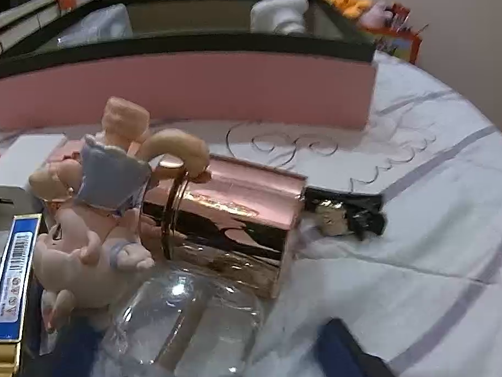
Question: How wide does the hand have to open to take the rose-gold metal canister (centimeters)? No need to be exact. Leave out the unit.
Answer: 5

